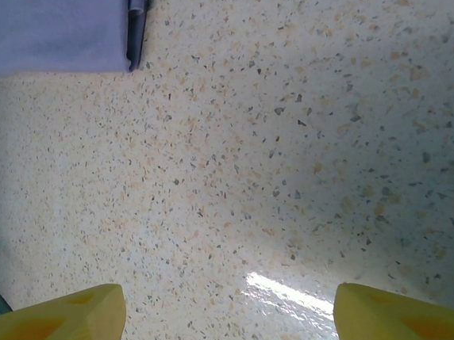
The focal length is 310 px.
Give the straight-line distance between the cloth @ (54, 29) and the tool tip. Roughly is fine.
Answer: 26 centimeters
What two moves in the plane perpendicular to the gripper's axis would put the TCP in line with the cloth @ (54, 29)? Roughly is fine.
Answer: left 14 centimeters and up 7 centimeters
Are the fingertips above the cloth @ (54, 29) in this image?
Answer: no
